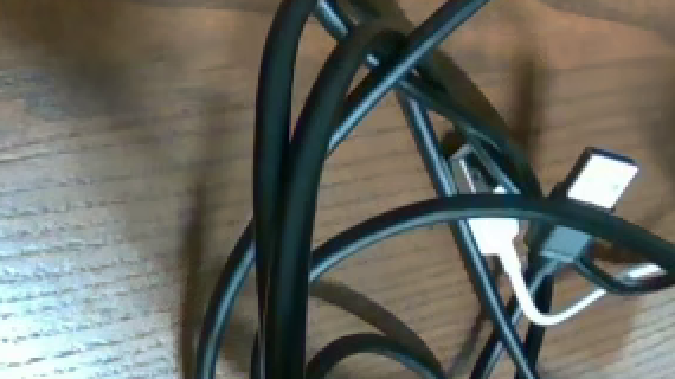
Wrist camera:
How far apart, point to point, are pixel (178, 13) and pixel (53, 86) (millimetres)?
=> 27 mm
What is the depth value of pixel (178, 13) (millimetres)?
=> 141 mm
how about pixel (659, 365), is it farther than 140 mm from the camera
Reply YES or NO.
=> YES
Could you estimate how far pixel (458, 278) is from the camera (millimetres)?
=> 202 mm
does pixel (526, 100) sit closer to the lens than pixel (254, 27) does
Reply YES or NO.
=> NO
